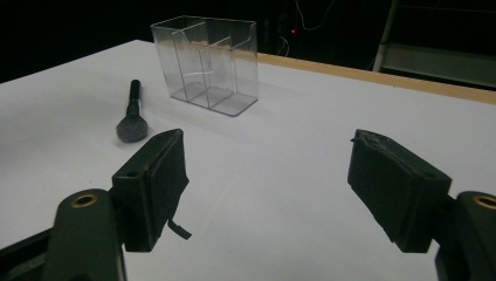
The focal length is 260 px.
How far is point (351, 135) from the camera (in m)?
0.278
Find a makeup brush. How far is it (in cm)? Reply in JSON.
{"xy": [133, 125], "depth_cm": 28.5}
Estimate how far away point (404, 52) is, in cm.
139.2
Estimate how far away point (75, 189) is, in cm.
23.8
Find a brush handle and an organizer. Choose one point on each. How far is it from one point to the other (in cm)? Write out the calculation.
Brush handle: pixel (133, 107), depth ~ 32.1 cm
Organizer: pixel (205, 46), depth ~ 28.3 cm
Difference across the image ~ 11.5 cm
Depth difference = 32.1 - 28.3 = 3.8 cm
Straight-line distance = sqrt(difference across the image**2 + depth difference**2) = sqrt(11.5**2 + 3.8**2) = 12.1 cm
